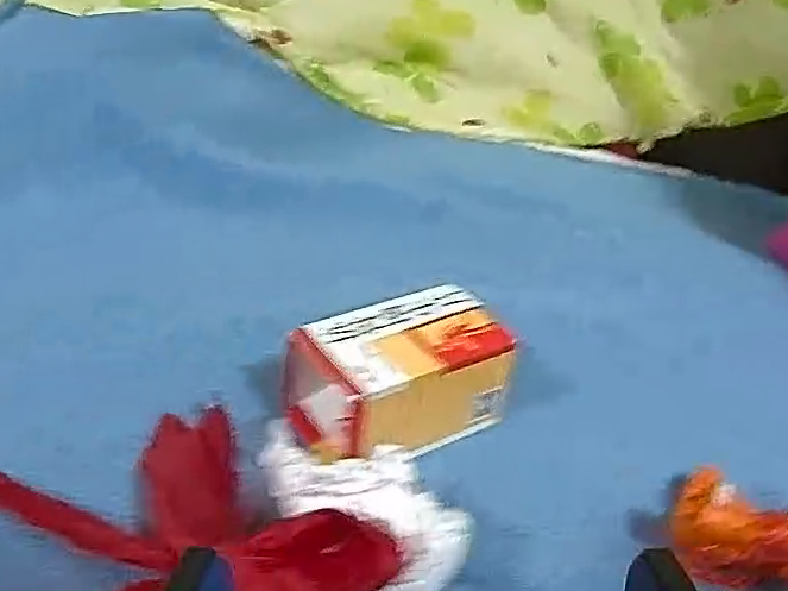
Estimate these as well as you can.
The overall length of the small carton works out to 10 centimeters.
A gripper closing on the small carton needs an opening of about 6 centimeters.
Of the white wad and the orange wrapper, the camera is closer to the white wad.
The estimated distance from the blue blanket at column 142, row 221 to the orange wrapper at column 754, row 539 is 37 centimeters.
